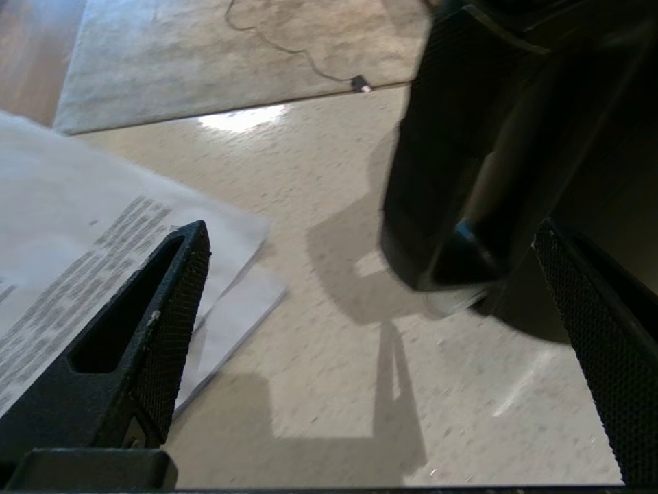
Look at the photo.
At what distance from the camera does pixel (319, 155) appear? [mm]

Close to 335 mm.

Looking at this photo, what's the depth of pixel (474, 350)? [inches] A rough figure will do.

It's about 10 in away.

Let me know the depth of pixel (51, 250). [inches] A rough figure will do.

11 in.

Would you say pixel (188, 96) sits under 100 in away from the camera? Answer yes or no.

yes

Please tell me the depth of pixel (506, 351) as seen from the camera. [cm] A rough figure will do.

Looks like 24 cm.

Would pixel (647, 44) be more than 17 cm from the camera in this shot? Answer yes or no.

no

